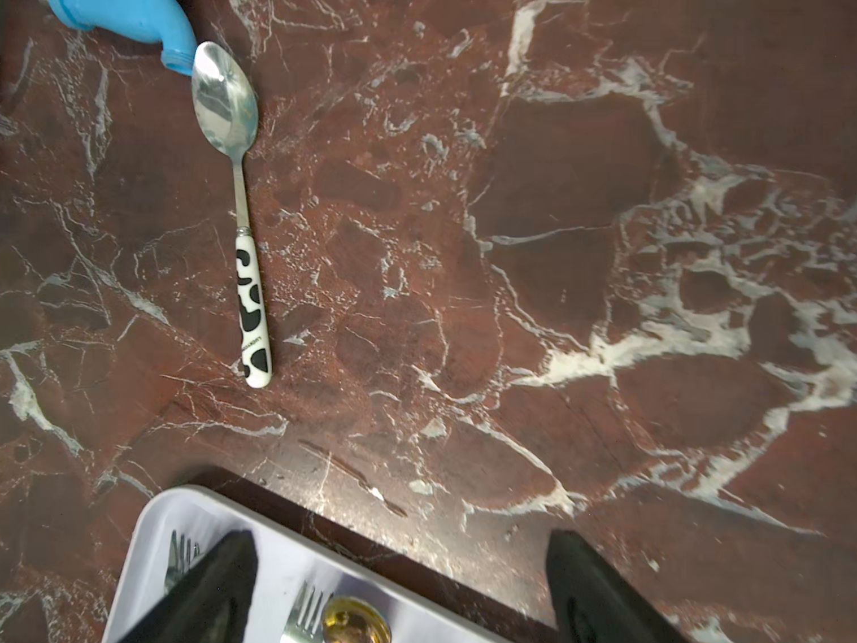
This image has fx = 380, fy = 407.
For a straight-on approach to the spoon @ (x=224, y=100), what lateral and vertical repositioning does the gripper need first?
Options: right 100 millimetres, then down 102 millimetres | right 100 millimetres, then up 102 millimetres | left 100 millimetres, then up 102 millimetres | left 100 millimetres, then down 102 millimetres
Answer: left 100 millimetres, then up 102 millimetres
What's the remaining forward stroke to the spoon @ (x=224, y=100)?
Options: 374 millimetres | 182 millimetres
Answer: 182 millimetres
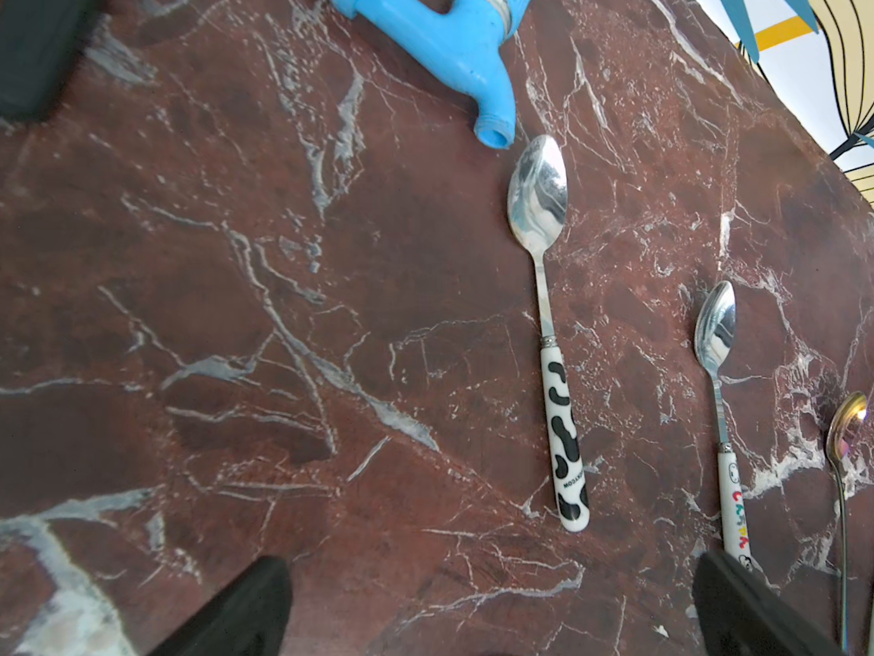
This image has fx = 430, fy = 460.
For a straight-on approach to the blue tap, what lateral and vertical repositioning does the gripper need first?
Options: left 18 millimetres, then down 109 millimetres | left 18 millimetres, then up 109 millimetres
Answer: left 18 millimetres, then up 109 millimetres
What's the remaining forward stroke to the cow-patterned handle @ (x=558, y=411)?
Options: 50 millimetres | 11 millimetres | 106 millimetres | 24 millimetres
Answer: 106 millimetres
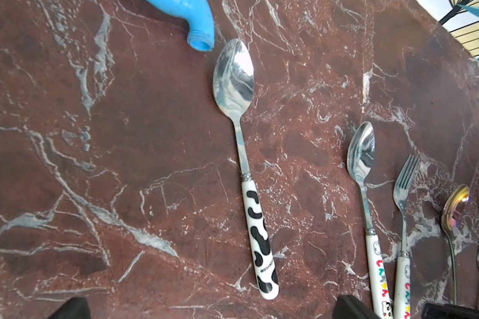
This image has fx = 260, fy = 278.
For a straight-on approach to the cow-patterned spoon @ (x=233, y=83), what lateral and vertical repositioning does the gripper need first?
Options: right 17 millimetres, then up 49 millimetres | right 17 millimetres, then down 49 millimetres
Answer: right 17 millimetres, then up 49 millimetres
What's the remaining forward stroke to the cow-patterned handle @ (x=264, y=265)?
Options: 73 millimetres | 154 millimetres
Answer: 73 millimetres
